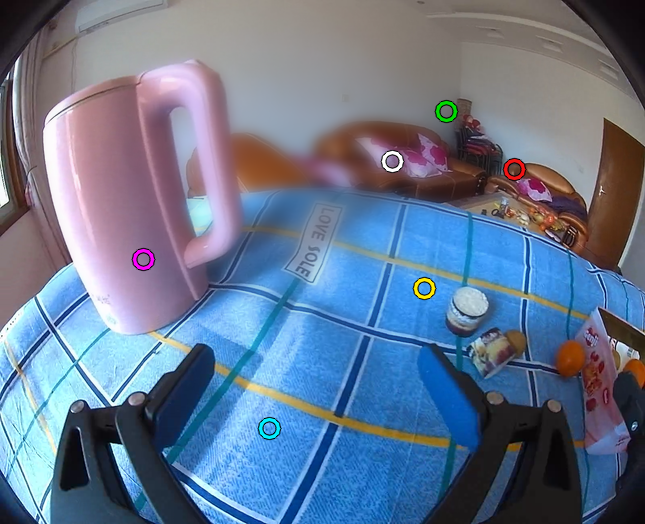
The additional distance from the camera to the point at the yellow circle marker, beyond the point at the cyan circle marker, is 3.6 inches.
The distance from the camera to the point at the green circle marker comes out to 111.5 inches.
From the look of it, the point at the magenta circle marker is 6.4 inches from the camera.
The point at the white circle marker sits 73.4 inches from the camera.
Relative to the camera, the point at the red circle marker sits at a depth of 94.2 inches.
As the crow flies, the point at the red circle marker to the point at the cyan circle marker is 156.7 inches.
